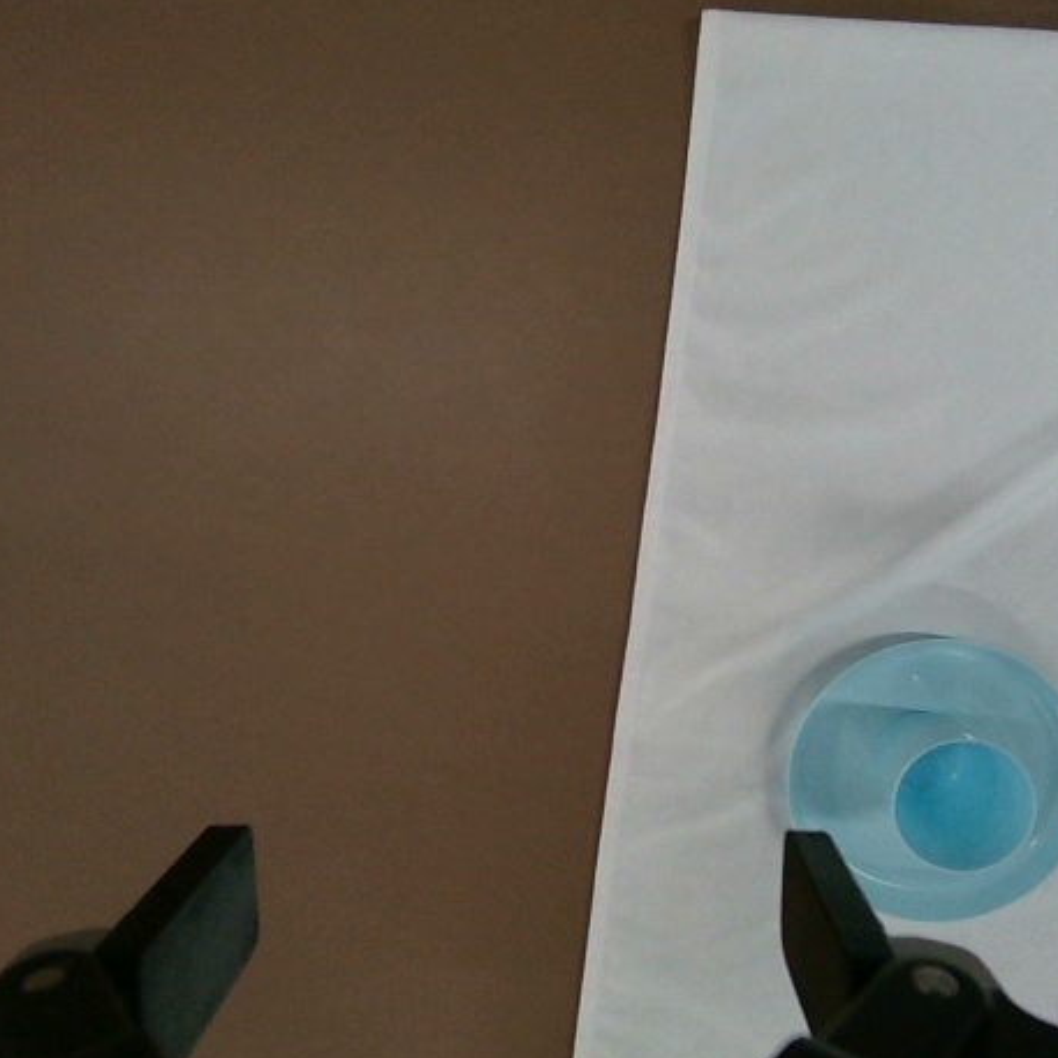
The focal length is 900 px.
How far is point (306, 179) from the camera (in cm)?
55.6
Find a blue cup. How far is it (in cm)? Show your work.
Position in the image: (941, 758)
Endpoints: (838, 673), (1043, 877)
Apparent span = sqrt((1043 - 838)^2 + (877 - 673)^2) = 289 px
True span: about 18.5 cm
Depth = focal length * true span / apparent span = 900 * 18.5 / 289 = 57.6 cm
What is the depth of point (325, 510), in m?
0.582
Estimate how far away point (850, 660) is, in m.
0.565
